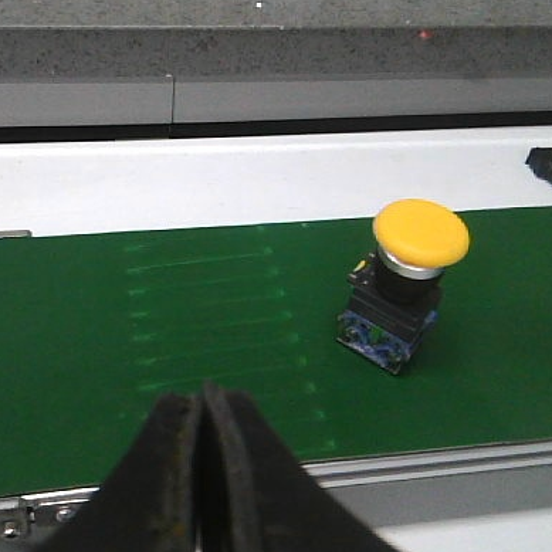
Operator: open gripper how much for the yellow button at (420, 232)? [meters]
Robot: 0.04 m.
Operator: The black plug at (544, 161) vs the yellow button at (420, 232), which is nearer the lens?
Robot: The yellow button.
